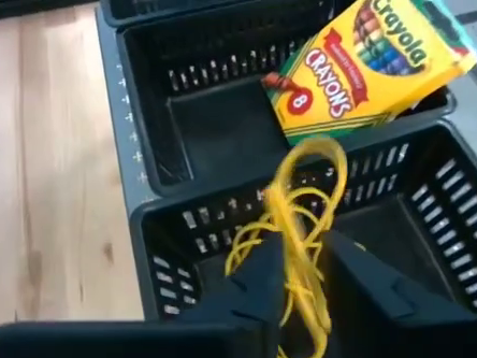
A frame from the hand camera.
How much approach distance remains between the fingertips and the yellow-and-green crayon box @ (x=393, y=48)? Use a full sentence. The along-axis distance from the fingertips to the yellow-and-green crayon box @ (x=393, y=48) works out to 4.1 in.
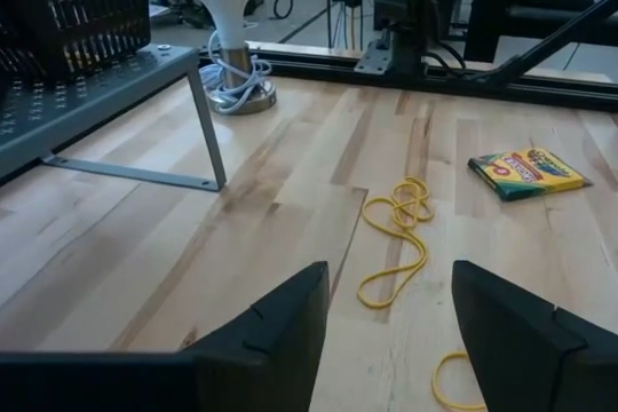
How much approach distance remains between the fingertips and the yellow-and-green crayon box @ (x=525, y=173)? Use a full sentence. The along-axis distance from the fingertips to the yellow-and-green crayon box @ (x=525, y=173) works out to 11.3 in.
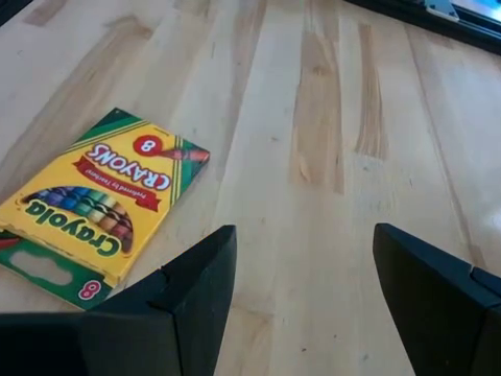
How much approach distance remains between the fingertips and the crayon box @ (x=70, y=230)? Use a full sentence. The along-axis distance from the fingertips to the crayon box @ (x=70, y=230) works out to 2.1 in.
